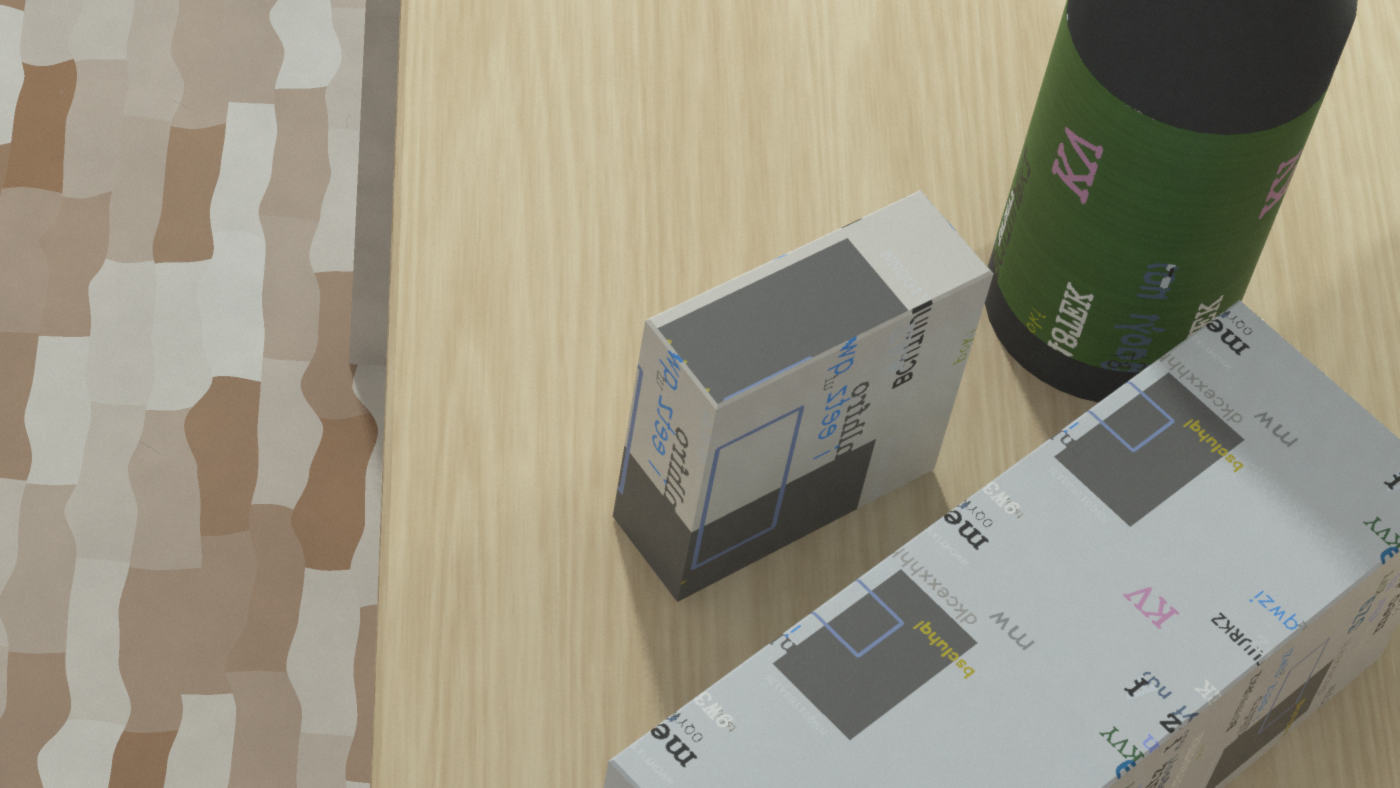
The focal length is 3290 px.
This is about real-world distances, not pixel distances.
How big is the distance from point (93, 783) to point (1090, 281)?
849 millimetres

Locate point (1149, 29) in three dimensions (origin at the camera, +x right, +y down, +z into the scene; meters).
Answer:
(0.106, -0.086, 0.773)

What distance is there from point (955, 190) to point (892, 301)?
141mm

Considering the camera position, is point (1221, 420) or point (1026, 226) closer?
point (1221, 420)

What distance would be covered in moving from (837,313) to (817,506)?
7.2 cm

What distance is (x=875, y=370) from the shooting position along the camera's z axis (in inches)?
31.17

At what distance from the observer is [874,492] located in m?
0.846

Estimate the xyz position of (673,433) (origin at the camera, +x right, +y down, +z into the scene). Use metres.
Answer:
(-0.006, 0.009, 0.783)

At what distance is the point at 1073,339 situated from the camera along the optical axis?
2.822 ft

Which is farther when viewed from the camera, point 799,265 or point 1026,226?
point 1026,226

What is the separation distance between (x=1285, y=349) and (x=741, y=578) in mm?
147

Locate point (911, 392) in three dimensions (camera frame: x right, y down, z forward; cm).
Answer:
(5.2, 0.0, 81.3)

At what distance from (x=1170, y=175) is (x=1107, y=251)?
0.035 m

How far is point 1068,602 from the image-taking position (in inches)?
29.45

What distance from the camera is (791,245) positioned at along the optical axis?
0.897 meters

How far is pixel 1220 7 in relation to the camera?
2.510ft

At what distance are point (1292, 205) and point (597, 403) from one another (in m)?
0.212

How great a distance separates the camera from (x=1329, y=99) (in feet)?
3.120

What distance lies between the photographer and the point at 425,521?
2.725 ft

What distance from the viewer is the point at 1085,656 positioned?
29.13 inches
